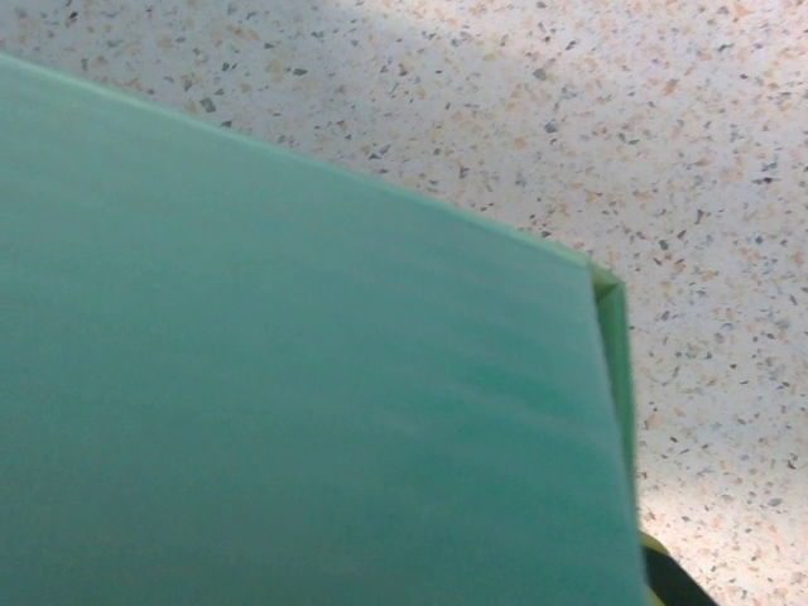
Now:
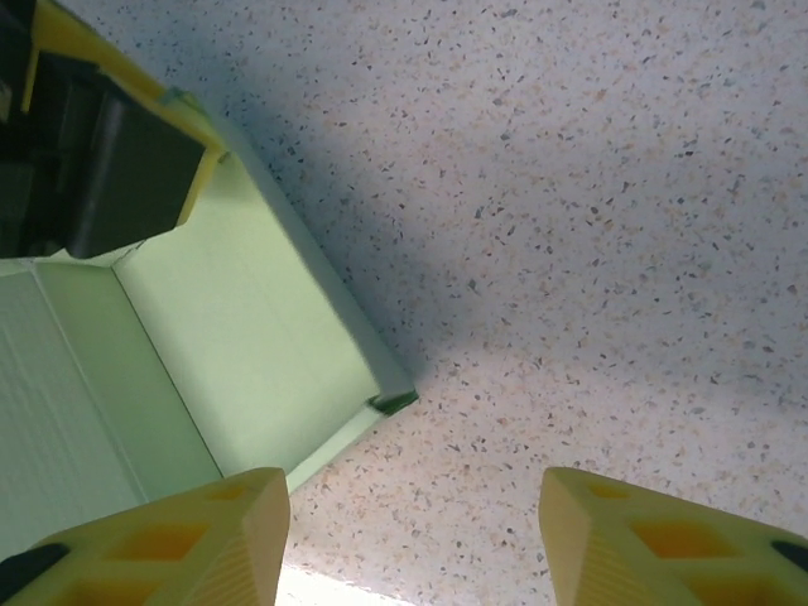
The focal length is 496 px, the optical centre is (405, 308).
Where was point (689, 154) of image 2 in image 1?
[768, 181]
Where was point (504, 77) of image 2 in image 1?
[548, 39]
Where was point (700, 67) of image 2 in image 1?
[780, 69]
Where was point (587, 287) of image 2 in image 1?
[656, 348]
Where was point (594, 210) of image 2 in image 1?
[663, 244]
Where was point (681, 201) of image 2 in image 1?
[759, 240]
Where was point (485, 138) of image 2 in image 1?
[523, 126]
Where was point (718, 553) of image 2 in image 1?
on the gripper
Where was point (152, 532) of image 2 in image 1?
on the gripper
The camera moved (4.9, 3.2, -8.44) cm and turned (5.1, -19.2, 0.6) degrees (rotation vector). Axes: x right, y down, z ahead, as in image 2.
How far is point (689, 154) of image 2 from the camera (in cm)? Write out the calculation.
In image 1: (768, 181)
Lens distortion: small
With the camera's turn undone = (768, 181) rotated by (-5.1, 19.2, -0.6) degrees = (1105, 179)
Parallax in x = 1105 - 689 = 416 px
Pixels from centre = 1105 - 405 = 700 px
Depth = (focal length * move right - pixels from centre * move ahead) / parallax = (496 * 4.9 - 700 * (-8.44)) / 416 = (2430.4 - (-5908)) / 416 = 8338.4 / 416 = 20.0 cm
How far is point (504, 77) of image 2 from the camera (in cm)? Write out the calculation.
In image 1: (548, 39)
Lens distortion: small
With the camera's turn undone = (548, 39) rotated by (-5.1, 19.2, -0.6) degrees = (740, 52)
Parallax in x = 740 - 504 = 236 px
Pixels from centre = 740 - 405 = 335 px
Depth = (focal length * move right - pixels from centre * move ahead) / parallax = (496 * 4.9 - 335 * (-8.44)) / 236 = (2430.4 - (-2827.4)) / 236 = 5257.8 / 236 = 22.3 cm
